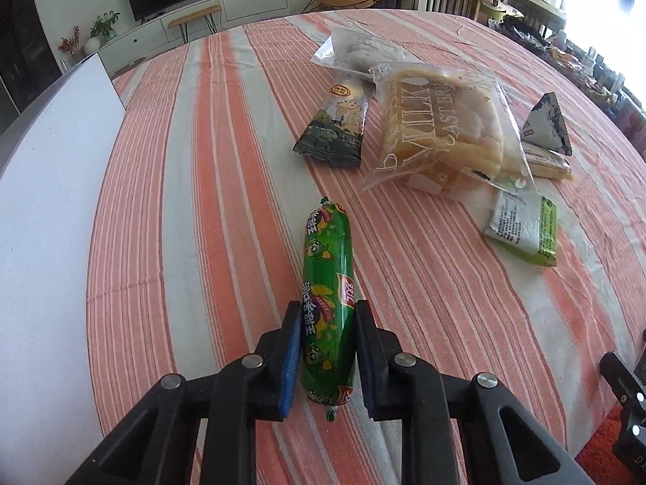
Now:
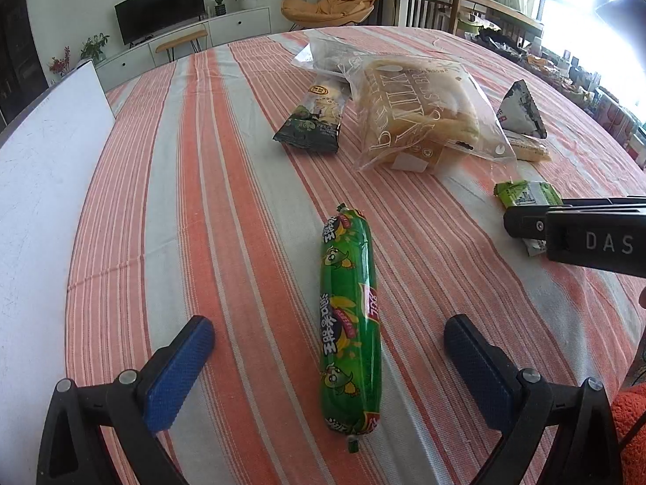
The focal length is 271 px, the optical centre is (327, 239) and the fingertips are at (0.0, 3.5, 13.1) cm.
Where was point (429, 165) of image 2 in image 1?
[445, 188]
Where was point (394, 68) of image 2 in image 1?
[419, 81]
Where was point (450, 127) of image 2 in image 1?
[469, 153]
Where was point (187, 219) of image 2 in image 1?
[206, 237]
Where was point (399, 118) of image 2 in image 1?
[408, 141]
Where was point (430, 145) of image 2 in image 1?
[446, 170]
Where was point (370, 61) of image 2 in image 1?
[397, 71]
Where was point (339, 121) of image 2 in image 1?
[362, 129]
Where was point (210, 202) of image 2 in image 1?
[228, 220]
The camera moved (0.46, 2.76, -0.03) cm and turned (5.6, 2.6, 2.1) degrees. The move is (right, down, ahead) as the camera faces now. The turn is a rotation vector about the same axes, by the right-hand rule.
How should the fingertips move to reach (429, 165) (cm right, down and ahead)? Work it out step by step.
Match in image 1: (445, 188)
Lens distortion: small
Corrected for the turn = (445, 188) rotated by (-5.6, -2.6, -2.1) degrees = (428, 212)
Parallax in y = 212 - 165 = 47 px
Pixels from centre = 212 - 239 = -27 px
Depth = (focal length * move down - pixels from centre * move ahead) / parallax = (271 * 2.76 - (-27) * (-0.03)) / 47 = (747.96 - 0.81) / 47 = 747.15 / 47 = 15.9 cm
Right of the camera ≈ 6.5 cm
Down from the camera ≈ -4.7 cm
From the fingertips = (right, down, depth) - fingertips = (6.5, -4.7, 15.9) - (0.0, 3.5, 13.1) = (6.5, -8.2, 2.8) cm
Between the fingers? no
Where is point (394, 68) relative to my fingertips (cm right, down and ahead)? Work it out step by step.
Match in image 1: (419, 81)
Lens distortion: too large to triangulate
Depth ≈ 14.4 cm
Right of the camera ≈ 4.3 cm
Down from the camera ≈ -10.9 cm
From the fingertips = (right, down, depth) - fingertips = (4.3, -10.9, 14.4) - (0.0, 3.5, 13.1) = (4.3, -14.4, 1.3) cm
Between the fingers? no
